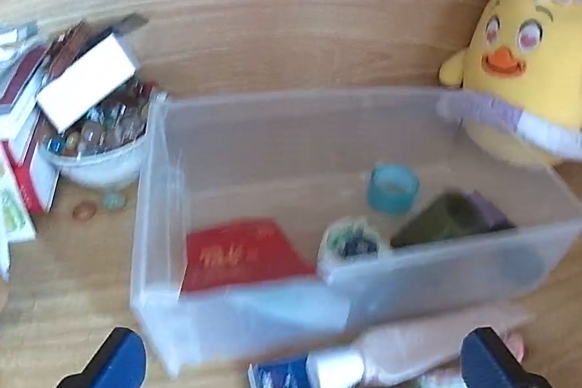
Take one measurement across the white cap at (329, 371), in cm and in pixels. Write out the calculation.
Actual span ~ 2.8 cm
Edges: (309, 377), (364, 363)
Span in the image = sqrt((364 - 309)**2 + (377 - 363)**2) = 57 px
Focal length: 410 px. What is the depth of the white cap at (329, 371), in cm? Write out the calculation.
Distance = focal length * actual span / span in the image = 410 * 2.8 / 57 = 20.1 cm
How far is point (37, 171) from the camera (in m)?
0.254
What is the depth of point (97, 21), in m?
0.278
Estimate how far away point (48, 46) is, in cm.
25.8
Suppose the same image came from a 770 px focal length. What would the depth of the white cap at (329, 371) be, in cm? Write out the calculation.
Distance = focal length * actual span / span in the image = 770 * 2.8 / 57 = 37.8 cm
